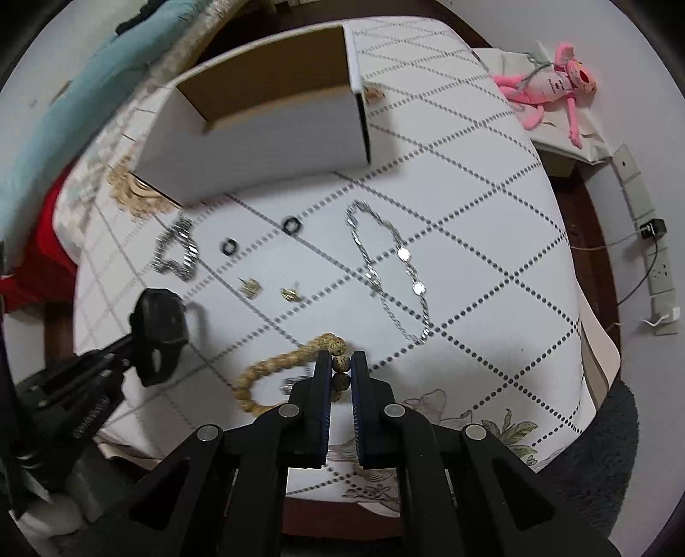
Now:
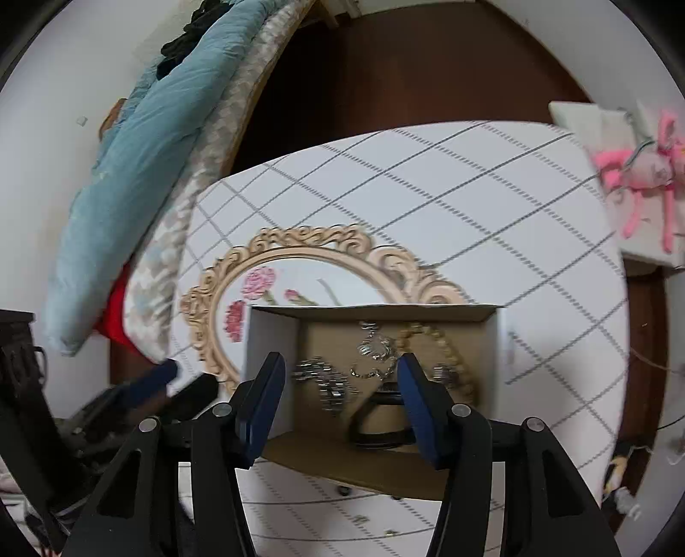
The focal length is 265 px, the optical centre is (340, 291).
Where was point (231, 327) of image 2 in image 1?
hidden
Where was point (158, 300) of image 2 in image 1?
[88, 189]
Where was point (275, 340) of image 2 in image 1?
[185, 118]
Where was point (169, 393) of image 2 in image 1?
[80, 262]
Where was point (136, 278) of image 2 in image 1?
[73, 176]
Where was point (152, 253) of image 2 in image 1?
[91, 152]
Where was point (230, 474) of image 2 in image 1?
on the gripper
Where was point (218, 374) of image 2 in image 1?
[128, 202]
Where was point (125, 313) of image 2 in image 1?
[56, 208]
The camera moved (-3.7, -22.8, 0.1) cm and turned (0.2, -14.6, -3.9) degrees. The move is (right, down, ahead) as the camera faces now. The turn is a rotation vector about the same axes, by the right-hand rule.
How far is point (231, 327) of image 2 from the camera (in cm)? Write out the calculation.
Same point in image 1: hidden, so can't triangulate
Depth by eye ~ 29.6 cm
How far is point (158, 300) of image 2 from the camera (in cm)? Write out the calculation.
Same point in image 1: (88, 189)
Lens distortion: too large to triangulate
Depth by eye ~ 38.8 cm
